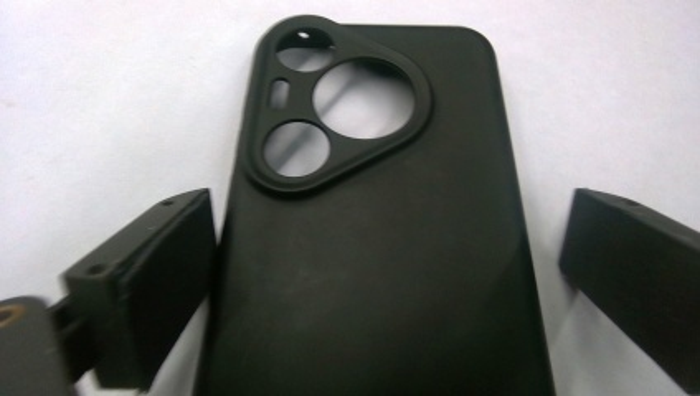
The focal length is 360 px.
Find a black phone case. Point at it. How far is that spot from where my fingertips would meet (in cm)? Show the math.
Where the fingertips would meet: pixel (382, 204), depth ≈ 11.2 cm
Black phone case: pixel (375, 292), depth ≈ 8.2 cm
Ahead = object depth − fingertip depth = 8.2 − 11.2 = -3.0 cm
Right of the fingertips ≈ -0.4 cm
Down from the fingertips ≈ 2.0 cm
Distance = √(ahead² + right² + down²) = √((-3.0)² + (-0.4)² + 2.0²) = 3.6 cm
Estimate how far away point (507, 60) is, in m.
0.12
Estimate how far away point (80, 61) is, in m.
0.13
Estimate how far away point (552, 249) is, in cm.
9.7
